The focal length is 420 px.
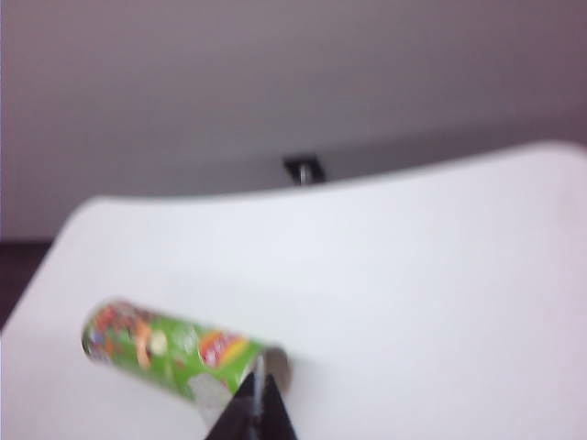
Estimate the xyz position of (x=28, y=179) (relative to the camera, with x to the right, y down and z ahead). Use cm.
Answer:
(-86.6, -12.7, 134.4)

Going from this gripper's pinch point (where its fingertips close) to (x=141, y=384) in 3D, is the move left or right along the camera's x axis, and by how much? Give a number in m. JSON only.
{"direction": "left", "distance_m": 0.155}

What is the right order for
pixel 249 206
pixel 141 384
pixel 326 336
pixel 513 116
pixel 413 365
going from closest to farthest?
pixel 413 365 → pixel 326 336 → pixel 141 384 → pixel 249 206 → pixel 513 116

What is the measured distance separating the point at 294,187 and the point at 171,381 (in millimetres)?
787

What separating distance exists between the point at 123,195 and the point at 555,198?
1.230 m

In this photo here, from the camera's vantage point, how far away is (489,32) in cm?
65.2

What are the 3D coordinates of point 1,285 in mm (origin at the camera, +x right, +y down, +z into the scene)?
(-1284, 289, 1805)

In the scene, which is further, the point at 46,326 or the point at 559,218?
the point at 46,326

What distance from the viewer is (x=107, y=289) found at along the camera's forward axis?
21.63 inches

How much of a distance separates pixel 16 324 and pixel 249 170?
63.0 centimetres

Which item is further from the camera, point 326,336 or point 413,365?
point 326,336

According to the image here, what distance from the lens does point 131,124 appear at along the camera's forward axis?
1015mm

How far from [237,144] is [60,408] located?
67.6cm

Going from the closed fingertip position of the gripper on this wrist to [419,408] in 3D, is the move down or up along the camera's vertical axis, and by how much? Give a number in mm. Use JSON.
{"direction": "down", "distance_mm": 108}

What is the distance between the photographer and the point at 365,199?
18.56 inches

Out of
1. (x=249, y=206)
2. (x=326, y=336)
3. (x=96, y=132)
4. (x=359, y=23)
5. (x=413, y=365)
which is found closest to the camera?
(x=413, y=365)

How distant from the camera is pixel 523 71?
69.6cm

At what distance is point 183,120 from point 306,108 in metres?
0.301

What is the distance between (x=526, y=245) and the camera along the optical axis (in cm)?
36.7

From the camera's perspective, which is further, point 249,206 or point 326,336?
point 249,206

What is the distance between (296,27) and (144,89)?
38.5 cm

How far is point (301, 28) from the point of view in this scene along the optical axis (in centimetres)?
70.8

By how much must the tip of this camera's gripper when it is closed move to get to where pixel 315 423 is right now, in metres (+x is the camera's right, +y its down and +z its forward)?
(0.022, 0.132, 0.249)

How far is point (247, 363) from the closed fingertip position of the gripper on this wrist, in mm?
246

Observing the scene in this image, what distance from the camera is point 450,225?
0.408 meters

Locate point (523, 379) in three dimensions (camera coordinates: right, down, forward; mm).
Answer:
(164, 117, 306)

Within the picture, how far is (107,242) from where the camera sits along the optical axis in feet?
2.008
